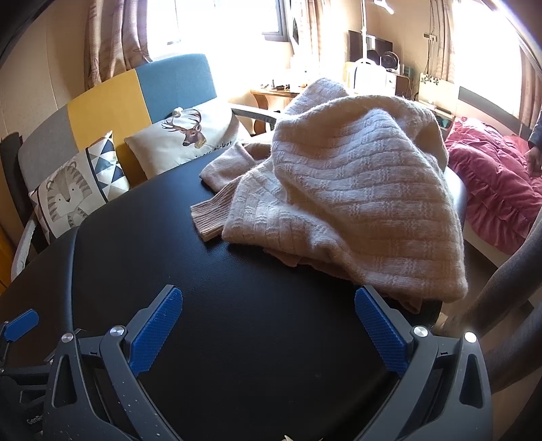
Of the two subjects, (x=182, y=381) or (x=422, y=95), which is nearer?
(x=182, y=381)

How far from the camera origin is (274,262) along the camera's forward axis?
0.845 ft

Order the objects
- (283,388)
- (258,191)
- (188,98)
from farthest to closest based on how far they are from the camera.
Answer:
(188,98)
(258,191)
(283,388)

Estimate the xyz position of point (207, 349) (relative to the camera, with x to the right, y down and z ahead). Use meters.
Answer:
(-0.063, 0.131, 0.182)

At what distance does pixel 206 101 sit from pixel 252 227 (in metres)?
0.936

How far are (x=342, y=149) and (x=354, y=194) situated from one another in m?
0.073

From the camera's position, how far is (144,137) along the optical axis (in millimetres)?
701

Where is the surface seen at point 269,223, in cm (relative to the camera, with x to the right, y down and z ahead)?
(0.2, -0.1, 25.7)

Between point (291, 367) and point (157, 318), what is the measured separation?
0.147m

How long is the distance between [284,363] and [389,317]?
0.456 ft

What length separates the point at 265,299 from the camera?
0.222 meters

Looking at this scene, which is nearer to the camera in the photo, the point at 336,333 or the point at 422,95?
the point at 336,333

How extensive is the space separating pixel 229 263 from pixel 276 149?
178 mm

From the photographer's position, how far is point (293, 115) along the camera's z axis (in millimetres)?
315

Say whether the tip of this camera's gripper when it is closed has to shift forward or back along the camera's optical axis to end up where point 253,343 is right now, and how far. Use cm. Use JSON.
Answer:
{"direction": "forward", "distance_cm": 5.6}

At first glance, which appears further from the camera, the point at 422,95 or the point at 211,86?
the point at 422,95

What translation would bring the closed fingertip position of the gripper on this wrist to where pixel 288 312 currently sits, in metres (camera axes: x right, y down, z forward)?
(0.022, 0.059, 0.078)

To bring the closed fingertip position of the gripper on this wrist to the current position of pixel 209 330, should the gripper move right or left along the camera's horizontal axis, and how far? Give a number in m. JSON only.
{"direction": "left", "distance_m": 0.064}

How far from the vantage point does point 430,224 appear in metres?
0.140

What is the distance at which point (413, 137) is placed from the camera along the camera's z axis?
0.205m

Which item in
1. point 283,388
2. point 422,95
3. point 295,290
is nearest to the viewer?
point 283,388

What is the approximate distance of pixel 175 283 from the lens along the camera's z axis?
0.795 ft

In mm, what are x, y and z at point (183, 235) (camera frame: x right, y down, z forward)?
(-131, 18, 302)

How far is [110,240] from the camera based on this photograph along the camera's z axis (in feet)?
1.011

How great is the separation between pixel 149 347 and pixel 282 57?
1.769 metres

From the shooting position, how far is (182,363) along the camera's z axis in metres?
0.169

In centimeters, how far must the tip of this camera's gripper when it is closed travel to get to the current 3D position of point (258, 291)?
10.9
